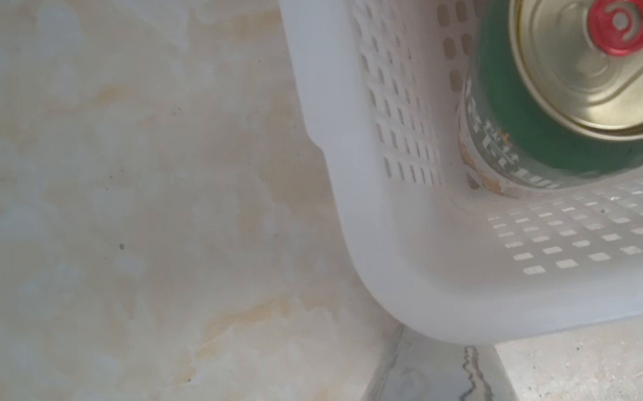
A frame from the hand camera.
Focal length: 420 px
[INFO] measured depth of the spot at 403,189: 12.9 cm
[INFO] the spot at 105,139 or the spot at 388,222 in front: The spot at 388,222
[INFO] farthest of the spot at 176,48 and the spot at 382,268: The spot at 176,48
[INFO] range to the spot at 336,385: 22.1 cm
[INFO] distance from the spot at 388,222 to the spot at 382,268: 1.2 cm
[INFO] the spot at 176,52 depth value: 24.4 cm
